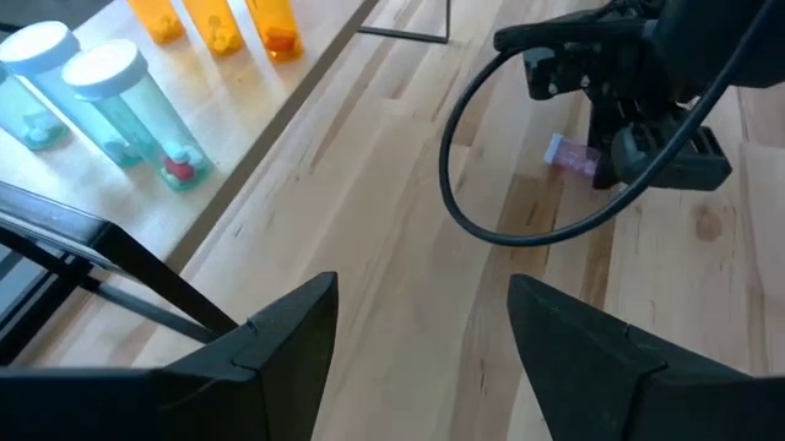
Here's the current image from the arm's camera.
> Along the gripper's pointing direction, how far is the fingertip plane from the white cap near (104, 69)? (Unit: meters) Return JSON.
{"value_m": 0.052}
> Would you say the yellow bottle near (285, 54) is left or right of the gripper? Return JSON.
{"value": "left"}
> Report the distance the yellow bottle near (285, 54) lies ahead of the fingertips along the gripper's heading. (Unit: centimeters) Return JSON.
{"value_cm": 15.4}
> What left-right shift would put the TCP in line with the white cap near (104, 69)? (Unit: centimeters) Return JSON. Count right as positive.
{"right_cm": -11.3}
